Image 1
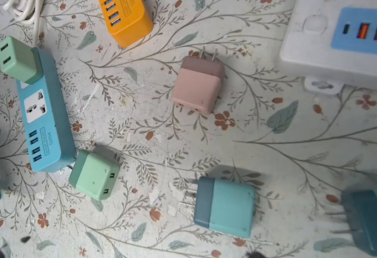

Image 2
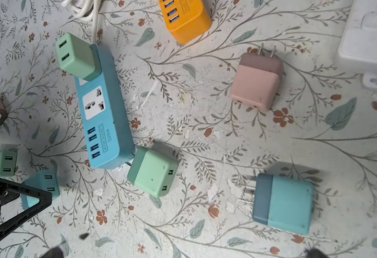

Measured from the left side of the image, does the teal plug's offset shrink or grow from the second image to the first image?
shrink
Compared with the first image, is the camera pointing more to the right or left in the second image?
left
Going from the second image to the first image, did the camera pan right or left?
right
